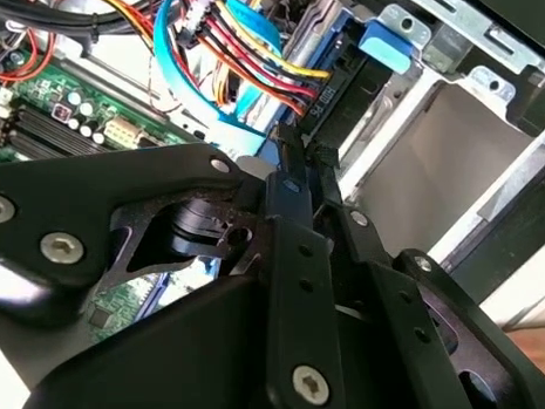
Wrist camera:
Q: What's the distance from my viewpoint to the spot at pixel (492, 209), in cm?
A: approx. 16.1 cm
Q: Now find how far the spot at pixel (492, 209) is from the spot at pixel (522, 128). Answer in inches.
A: approx. 1.2 in
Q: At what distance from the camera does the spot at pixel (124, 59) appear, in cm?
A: approx. 30.2 cm
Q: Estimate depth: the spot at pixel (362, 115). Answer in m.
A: approx. 0.164 m
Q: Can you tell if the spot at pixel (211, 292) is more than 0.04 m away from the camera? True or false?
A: true
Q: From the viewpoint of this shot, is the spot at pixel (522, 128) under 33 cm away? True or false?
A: true
